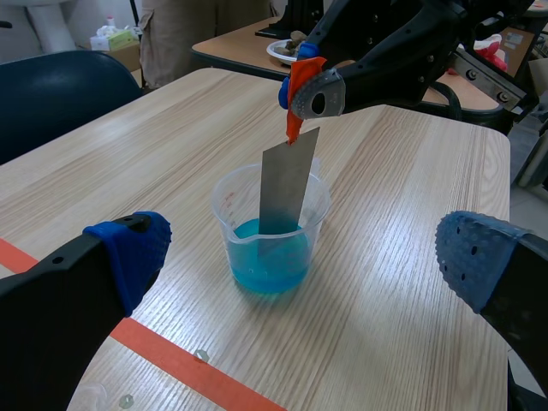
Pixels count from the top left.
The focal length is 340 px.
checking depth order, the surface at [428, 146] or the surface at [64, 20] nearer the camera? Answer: Closer: the surface at [428, 146]
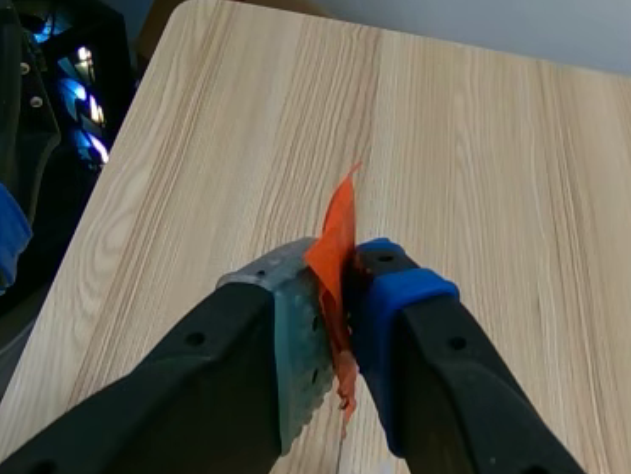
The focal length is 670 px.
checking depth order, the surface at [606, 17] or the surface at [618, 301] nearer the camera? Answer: Closer: the surface at [618, 301]
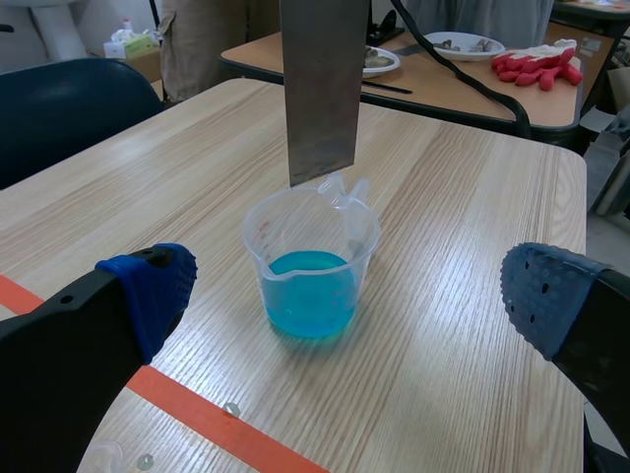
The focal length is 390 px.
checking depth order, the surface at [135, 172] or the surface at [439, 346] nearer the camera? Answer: Closer: the surface at [439, 346]
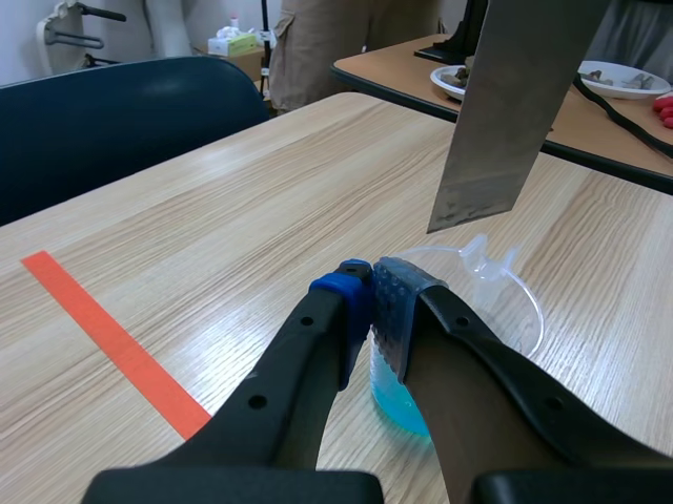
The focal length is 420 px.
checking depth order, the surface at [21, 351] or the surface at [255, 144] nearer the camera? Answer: Closer: the surface at [21, 351]
